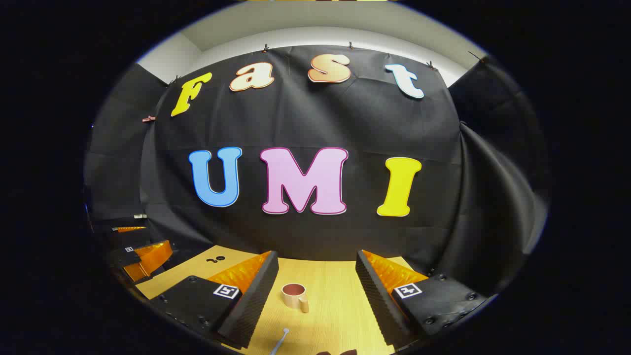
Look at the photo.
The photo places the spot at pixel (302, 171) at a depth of 62 centimetres.
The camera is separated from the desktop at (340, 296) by 43 centimetres.
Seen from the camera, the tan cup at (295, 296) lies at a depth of 35 centimetres.
